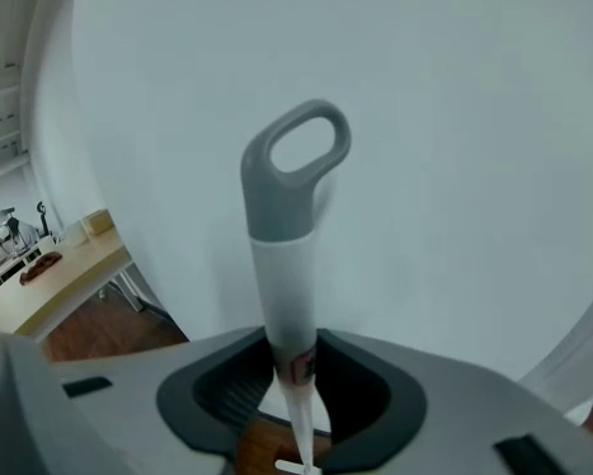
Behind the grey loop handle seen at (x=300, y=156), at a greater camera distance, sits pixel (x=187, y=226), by 56 mm.
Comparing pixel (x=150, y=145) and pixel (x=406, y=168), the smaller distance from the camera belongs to pixel (x=406, y=168).
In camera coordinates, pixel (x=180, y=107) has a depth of 93 mm.
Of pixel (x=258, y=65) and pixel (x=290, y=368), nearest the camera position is pixel (x=258, y=65).
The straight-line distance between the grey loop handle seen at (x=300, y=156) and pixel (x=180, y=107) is 83 mm.
